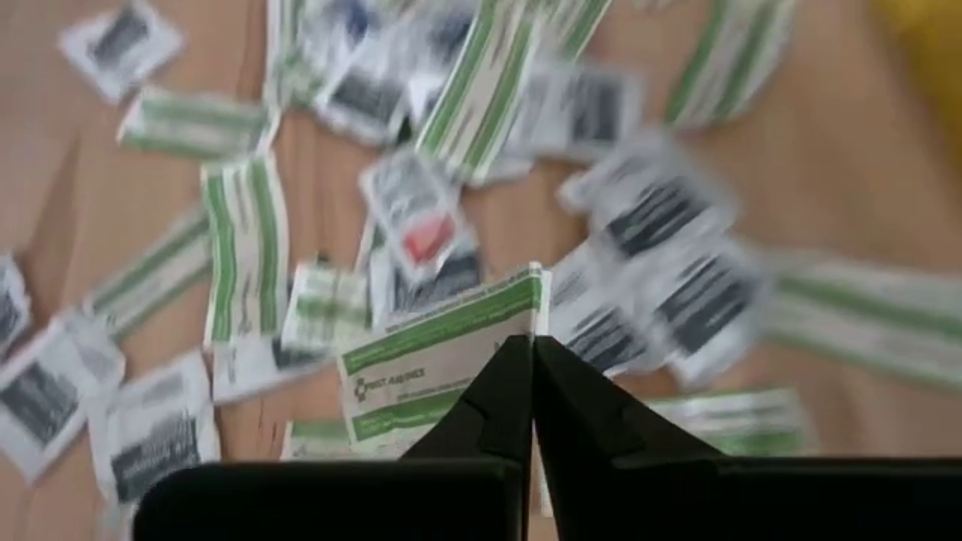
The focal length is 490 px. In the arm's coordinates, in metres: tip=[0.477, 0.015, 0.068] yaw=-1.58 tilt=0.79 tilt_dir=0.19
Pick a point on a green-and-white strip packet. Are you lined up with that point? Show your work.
Green-and-white strip packet: pixel (169, 269)
Going straight down, the gripper lands at: (558, 399)
Offset right in the picture ≈ -0.170 m
Offset up in the picture ≈ 0.059 m
Picture right, in the arm's axes = (cos(yaw), sin(yaw)) = (cos(-1.58), sin(-1.58)) = (-0.009, -1.000)
Picture up, in the arm's axes = (-sin(yaw), cos(yaw)) = (1.000, -0.009)
Move = offset right × picture right + offset up × picture up = -0.170 × (-0.009, -1.000) + 0.059 × (1.000, -0.009) = (0.061, 0.169) m
Goal = tip + move = (0.477, 0.015) + (0.061, 0.169) = (0.538, 0.184) m
Length of the move = √(0.061² + 0.169²) = 0.180 m
Lined up (within 0.02 m)? 0.180 ≥ 0.02, so no
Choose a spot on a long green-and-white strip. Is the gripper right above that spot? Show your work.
Long green-and-white strip: pixel (469, 122)
Going straight down, the gripper lands at: (558, 399)
Offset right in the picture ≈ -0.031 m
Offset up in the picture ≈ 0.117 m
Picture right, in the arm's axes = (cos(yaw), sin(yaw)) = (cos(-1.58), sin(-1.58)) = (-0.009, -1.000)
Picture up, in the arm's axes = (-sin(yaw), cos(yaw)) = (1.000, -0.009)
Move = offset right × picture right + offset up × picture up = -0.031 × (-0.009, -1.000) + 0.117 × (1.000, -0.009) = (0.117, 0.030) m
Goal = tip + move = (0.477, 0.015) + (0.117, 0.030) = (0.594, 0.045) m
Length of the move = √(0.117² + 0.030²) = 0.121 m
Lined up (within 0.02 m)? 0.121 ≥ 0.02, so no
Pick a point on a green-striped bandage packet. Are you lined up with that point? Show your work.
Green-striped bandage packet: pixel (242, 193)
Going straight down, the gripper lands at: (558, 399)
Offset right in the picture ≈ -0.138 m
Offset up in the picture ≈ 0.095 m
Picture right, in the arm's axes = (cos(yaw), sin(yaw)) = (cos(-1.58), sin(-1.58)) = (-0.009, -1.000)
Picture up, in the arm's axes = (-sin(yaw), cos(yaw)) = (1.000, -0.009)
Move = offset right × picture right + offset up × picture up = -0.138 × (-0.009, -1.000) + 0.095 × (1.000, -0.009) = (0.096, 0.137) m
Goal = tip + move = (0.477, 0.015) + (0.096, 0.137) = (0.573, 0.152) m
Length of the move = √(0.096² + 0.137²) = 0.167 m
Lined up (within 0.02 m)? 0.167 ≥ 0.02, so no
